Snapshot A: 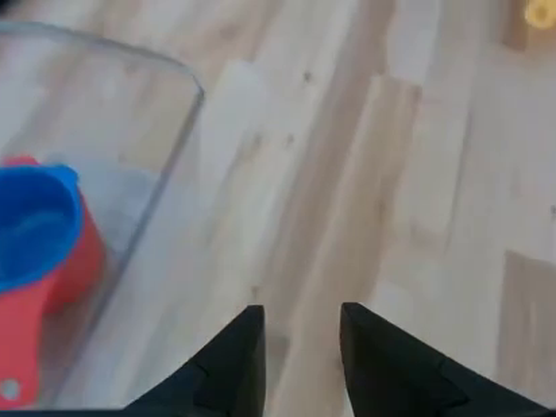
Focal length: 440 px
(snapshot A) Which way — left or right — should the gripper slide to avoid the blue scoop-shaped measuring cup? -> right
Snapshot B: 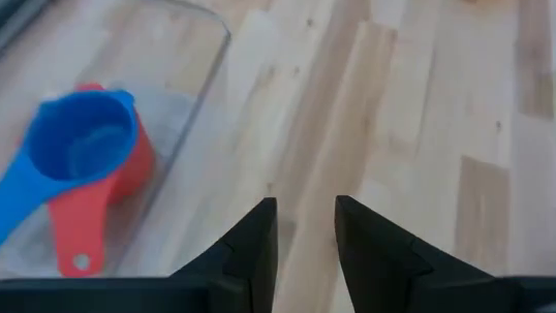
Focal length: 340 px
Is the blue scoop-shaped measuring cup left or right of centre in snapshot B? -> left
